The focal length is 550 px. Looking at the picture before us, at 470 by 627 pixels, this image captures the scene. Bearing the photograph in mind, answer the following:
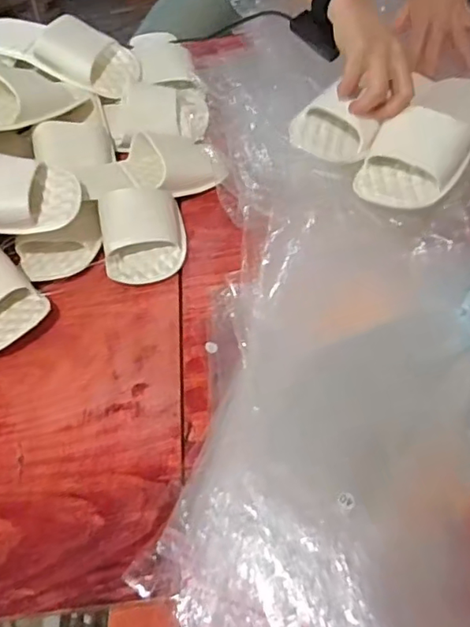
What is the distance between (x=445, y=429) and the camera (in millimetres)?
486

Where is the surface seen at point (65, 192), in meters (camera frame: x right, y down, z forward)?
(-0.197, -0.142, 0.632)

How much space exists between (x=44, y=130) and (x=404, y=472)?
59.8cm

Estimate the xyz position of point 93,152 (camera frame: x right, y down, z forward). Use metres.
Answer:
(-0.196, -0.224, 0.749)

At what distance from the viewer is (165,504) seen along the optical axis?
489 mm

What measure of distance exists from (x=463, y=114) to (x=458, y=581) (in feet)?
1.853

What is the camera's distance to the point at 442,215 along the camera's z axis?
0.638 meters

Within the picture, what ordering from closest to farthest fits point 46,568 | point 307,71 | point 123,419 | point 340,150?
point 46,568 → point 123,419 → point 340,150 → point 307,71

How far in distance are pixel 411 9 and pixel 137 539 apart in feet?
2.808

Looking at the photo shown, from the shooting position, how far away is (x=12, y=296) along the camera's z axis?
2.061 ft

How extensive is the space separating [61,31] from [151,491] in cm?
69.3

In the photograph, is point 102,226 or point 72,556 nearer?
point 72,556

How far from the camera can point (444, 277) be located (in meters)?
0.594

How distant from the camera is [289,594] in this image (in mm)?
398

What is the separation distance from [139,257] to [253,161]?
0.204 m

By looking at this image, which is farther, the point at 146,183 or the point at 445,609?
the point at 146,183

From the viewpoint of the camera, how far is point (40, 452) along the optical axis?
529 mm

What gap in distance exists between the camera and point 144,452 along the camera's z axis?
0.519 meters

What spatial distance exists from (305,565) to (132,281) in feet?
1.198

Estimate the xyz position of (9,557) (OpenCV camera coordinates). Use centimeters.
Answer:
(-19.0, 20.5, 47.4)

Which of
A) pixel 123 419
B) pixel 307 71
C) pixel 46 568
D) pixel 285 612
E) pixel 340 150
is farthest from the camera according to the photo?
pixel 307 71

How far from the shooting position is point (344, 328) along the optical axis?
0.535 meters

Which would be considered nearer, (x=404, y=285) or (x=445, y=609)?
(x=445, y=609)
